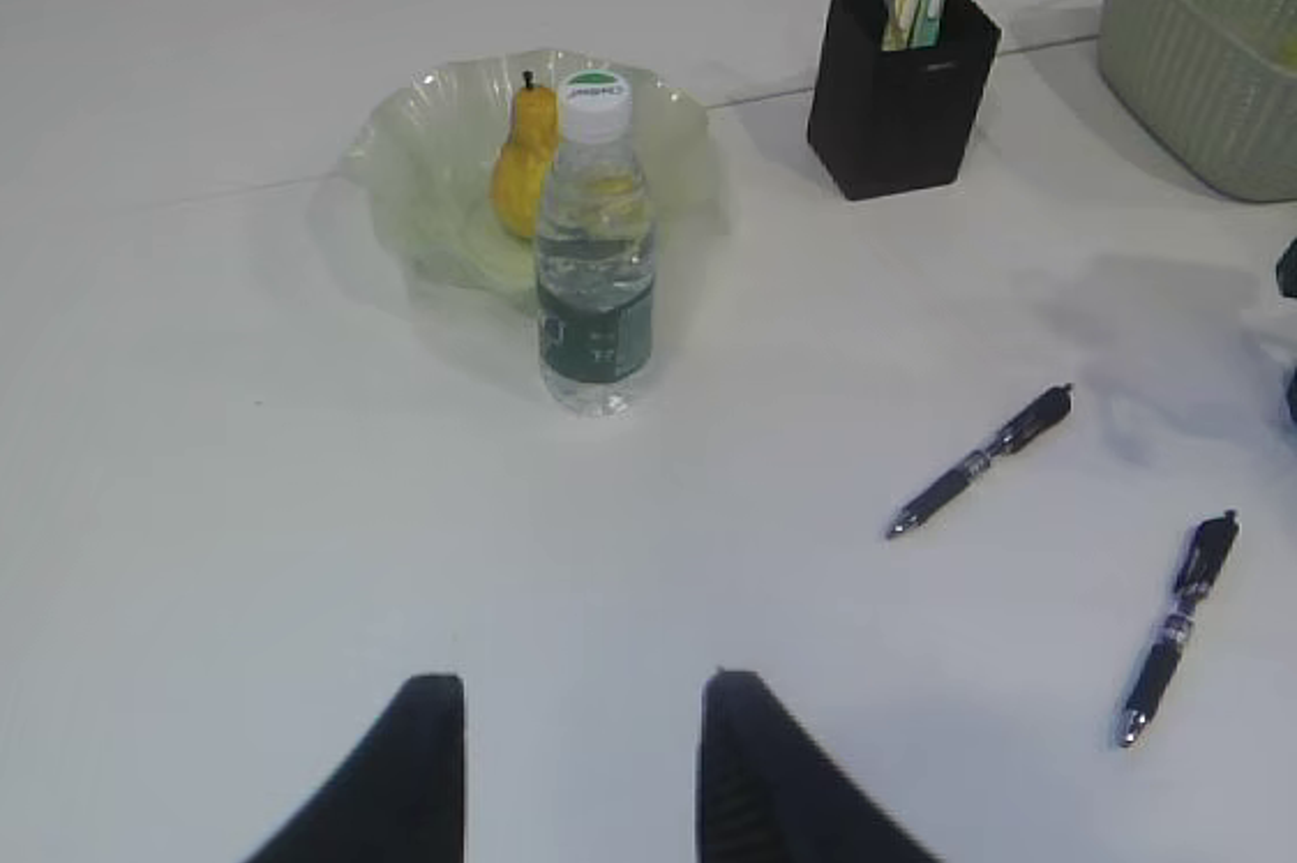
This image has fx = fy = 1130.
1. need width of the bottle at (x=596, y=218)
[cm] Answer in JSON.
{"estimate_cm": 6}
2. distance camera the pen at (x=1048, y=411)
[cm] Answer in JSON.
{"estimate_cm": 58}
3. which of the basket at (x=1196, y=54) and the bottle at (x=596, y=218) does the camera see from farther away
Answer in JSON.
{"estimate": "basket"}
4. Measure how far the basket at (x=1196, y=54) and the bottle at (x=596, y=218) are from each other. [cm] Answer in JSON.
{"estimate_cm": 42}
